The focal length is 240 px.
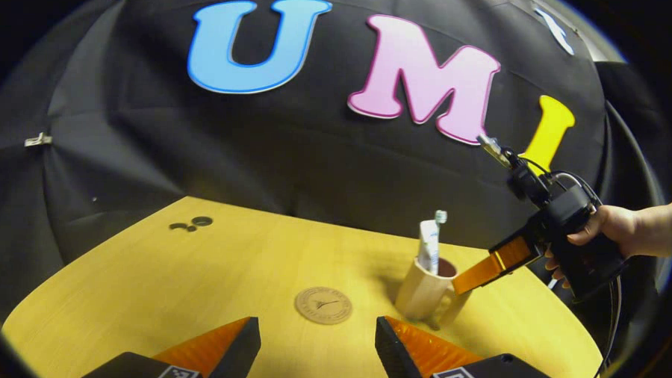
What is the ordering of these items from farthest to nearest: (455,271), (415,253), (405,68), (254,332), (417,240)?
(417,240)
(415,253)
(405,68)
(455,271)
(254,332)

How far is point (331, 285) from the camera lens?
0.376 m

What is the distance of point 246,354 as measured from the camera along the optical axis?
94mm

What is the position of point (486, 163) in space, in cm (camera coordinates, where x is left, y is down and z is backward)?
(-39.9, -8.8, -54.5)

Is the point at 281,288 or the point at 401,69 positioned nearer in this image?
the point at 281,288

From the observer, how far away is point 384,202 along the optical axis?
24.00 inches

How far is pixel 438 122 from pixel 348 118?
0.215 meters

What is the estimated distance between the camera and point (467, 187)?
580mm

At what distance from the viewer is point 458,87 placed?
48.1 centimetres

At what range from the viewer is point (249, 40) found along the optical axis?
41.9cm

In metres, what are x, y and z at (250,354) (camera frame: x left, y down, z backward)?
(0.049, 0.108, -0.101)

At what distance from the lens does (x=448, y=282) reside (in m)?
0.292

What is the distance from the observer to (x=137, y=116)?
0.444m

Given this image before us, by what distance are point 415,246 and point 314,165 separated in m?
0.354

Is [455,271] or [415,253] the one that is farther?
[415,253]

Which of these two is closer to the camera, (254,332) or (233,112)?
(254,332)

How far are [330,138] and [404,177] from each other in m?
0.209

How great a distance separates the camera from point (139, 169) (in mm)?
494

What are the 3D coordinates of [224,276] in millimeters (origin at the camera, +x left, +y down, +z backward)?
(183, 158, -337)

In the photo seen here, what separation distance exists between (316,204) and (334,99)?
0.983 feet

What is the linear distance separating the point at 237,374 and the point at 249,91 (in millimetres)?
549

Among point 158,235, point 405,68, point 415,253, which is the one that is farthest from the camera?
point 415,253

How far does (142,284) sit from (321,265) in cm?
32.7
